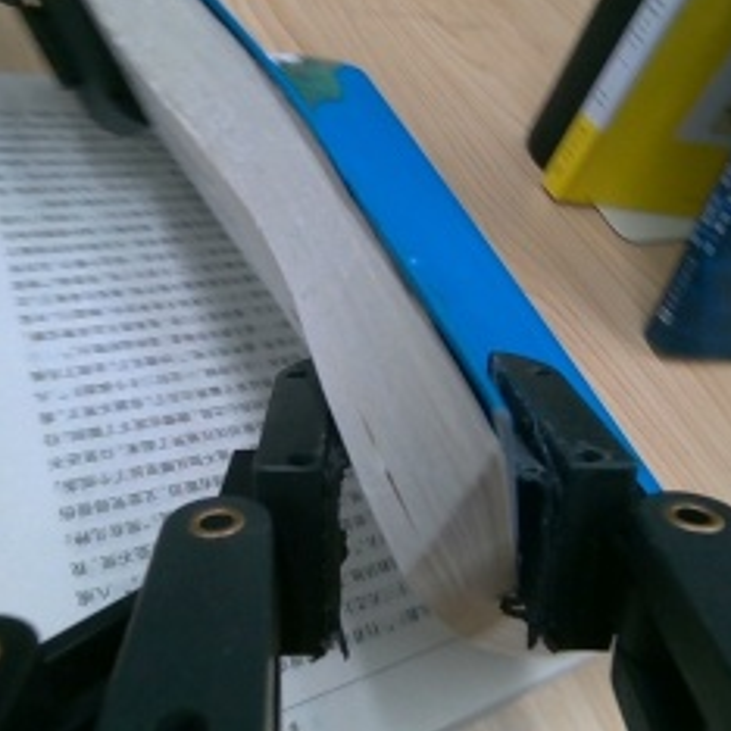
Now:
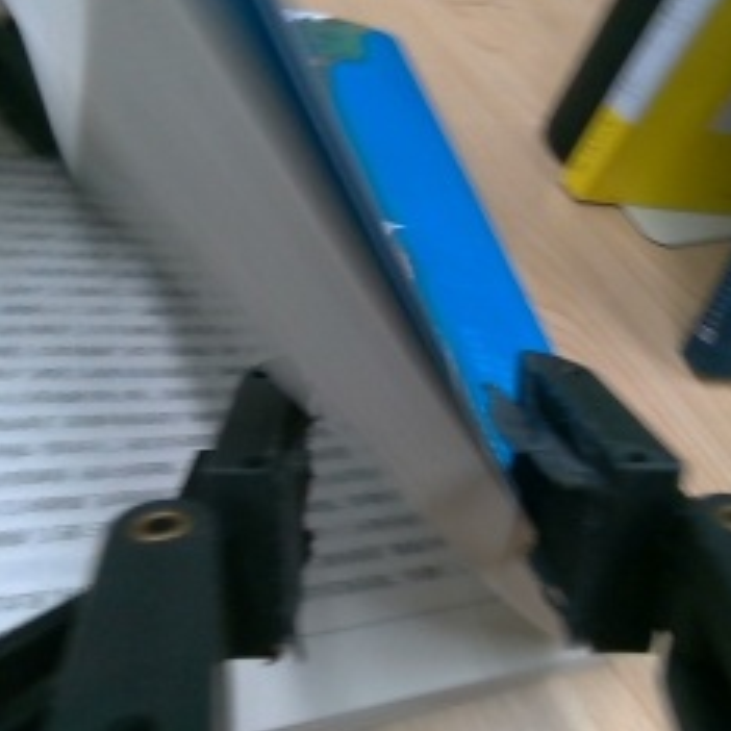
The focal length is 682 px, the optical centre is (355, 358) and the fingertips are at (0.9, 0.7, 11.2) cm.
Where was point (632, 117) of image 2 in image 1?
[602, 124]
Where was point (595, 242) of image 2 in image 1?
[571, 237]
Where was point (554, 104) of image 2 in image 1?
[537, 115]
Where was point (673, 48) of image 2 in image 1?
[637, 64]
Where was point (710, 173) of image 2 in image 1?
[675, 178]
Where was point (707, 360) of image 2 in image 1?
[666, 340]
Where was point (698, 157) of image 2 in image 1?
[663, 164]
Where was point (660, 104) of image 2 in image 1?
[627, 114]
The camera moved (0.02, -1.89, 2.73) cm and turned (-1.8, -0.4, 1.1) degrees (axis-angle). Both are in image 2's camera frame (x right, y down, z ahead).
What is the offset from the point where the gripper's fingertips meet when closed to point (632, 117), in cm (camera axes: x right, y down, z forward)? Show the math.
Same point in image 1: (602, 124)
Lens distortion: small
With the camera's turn undone = (602, 124) rotated by (1.8, 0.4, -1.1) degrees = (605, 94)
Disparity in x = 605 - 632 = -27 px
Pixels from centre = 605 - 355 = 250 px
Depth = (focal length × move right - pixels from centre × move ahead) / disparity = (682 × 0.02 - 250 × 2.73) / (-27) = (13.64 - 682.5) / (-27) = -668.86 / (-27) = 24.8 cm
Right of the camera = (x - centre x) × depth / focal length = (632 - 355) × 24.8 / 682 = 10.1 cm
Down from the camera = (y - centre y) × depth / focal length = (117 - 358) × 24.8 / 682 = -8.8 cm
From the fingertips = (right, down, depth) - fingertips = (10.1, -8.8, 24.8) - (0.9, 0.7, 11.2) = (9.2, -9.5, 13.6) cm
Would closing now pinch that exact spot? no
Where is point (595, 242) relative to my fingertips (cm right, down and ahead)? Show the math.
Same point in image 1: (571, 237)
Lens distortion: small
With the camera's turn undone = (571, 237) rotated by (1.8, 0.4, -1.1) degrees = (575, 210)
Disparity in y = 210 - 242 = -32 px
Pixels from centre = 210 - 358 = -148 px
Depth = (focal length × move down - pixels from centre × move ahead) / disparity = (682 × (-1.89) - (-148) × 2.73) / (-32) = (-1288.98 - (-404.04)) / (-32) = -884.94 / (-32) = 27.7 cm
Right of the camera = (x - centre x) × depth / focal length = (595 - 355) × 27.7 / 682 = 9.7 cm
Down from the camera = (y - centre y) × depth / focal length = (242 - 358) × 27.7 / 682 = -4.7 cm
From the fingertips = (right, down, depth) - fingertips = (9.7, -4.7, 27.7) - (0.9, 0.7, 11.2) = (8.8, -5.4, 16.5) cm
Would closing now pinch that exact spot? no
